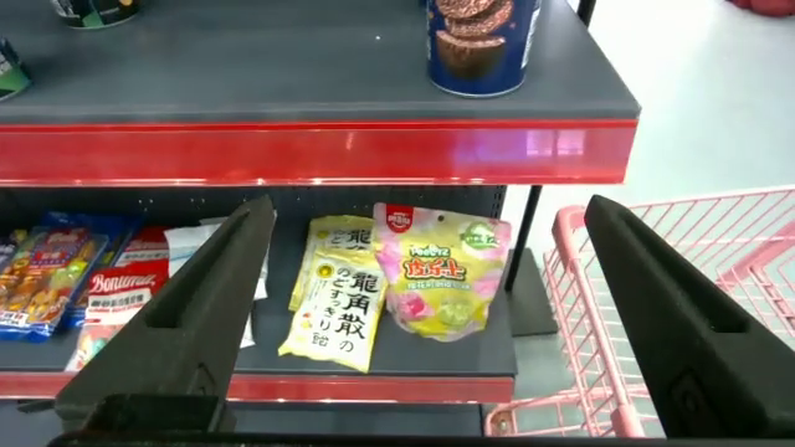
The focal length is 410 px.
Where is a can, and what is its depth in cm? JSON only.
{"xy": [481, 30], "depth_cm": 23.2}
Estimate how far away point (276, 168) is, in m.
0.269
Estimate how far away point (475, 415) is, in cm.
88.2
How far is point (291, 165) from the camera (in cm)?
26.8
